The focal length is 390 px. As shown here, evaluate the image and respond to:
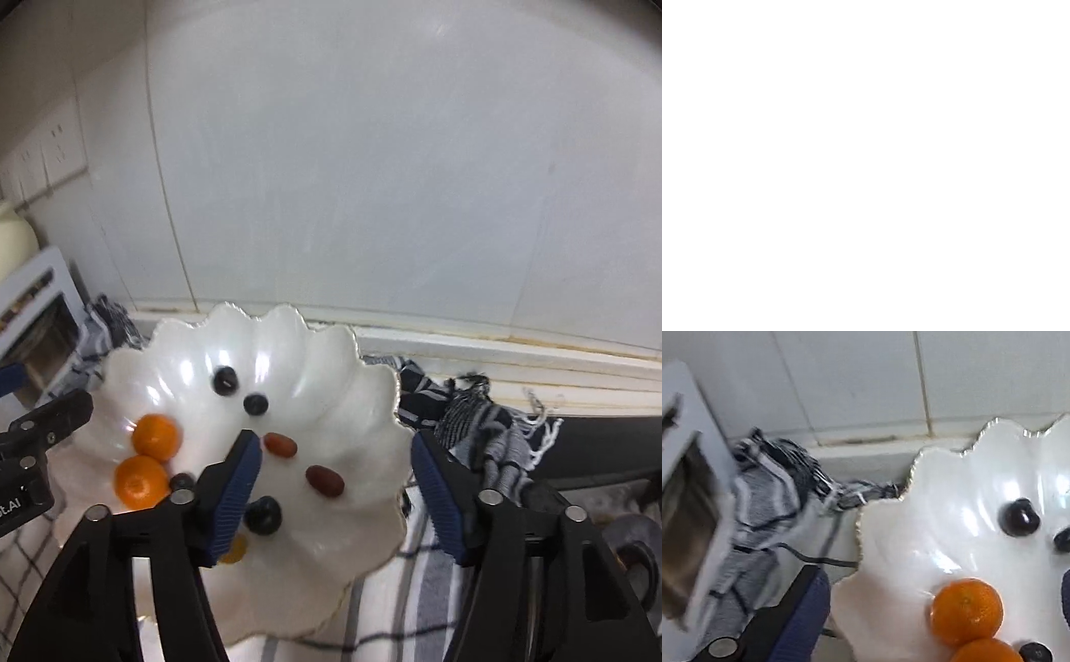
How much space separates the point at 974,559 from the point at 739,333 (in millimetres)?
253

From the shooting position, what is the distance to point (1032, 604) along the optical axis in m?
0.241

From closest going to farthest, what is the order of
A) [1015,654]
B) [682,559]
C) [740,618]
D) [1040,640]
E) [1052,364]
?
[1015,654] < [1040,640] < [1052,364] < [740,618] < [682,559]

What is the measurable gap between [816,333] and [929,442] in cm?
13.1

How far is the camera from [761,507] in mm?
322

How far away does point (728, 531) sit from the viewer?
332 mm

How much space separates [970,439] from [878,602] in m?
0.166

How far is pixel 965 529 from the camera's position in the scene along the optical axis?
10.78 inches

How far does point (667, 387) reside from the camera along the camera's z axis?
262mm

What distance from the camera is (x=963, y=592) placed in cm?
22.6

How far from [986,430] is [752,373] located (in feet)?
0.653

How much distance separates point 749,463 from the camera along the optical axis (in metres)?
0.333

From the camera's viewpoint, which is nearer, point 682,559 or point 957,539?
point 957,539

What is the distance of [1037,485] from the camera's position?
10.97 inches

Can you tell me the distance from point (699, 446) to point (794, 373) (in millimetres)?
103

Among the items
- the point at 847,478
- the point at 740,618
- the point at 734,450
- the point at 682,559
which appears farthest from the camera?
the point at 847,478

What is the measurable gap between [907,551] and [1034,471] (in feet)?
0.384

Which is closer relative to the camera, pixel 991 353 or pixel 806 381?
pixel 991 353

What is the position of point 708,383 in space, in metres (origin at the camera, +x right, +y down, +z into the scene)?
(-0.148, -0.098, 0.326)

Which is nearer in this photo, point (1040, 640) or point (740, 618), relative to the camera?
point (1040, 640)

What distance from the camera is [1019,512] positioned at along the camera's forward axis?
27.1 cm

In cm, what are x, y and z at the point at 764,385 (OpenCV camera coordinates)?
(-9.0, -9.3, 31.9)

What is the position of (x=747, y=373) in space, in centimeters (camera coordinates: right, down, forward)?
(-10.5, -10.1, 31.2)
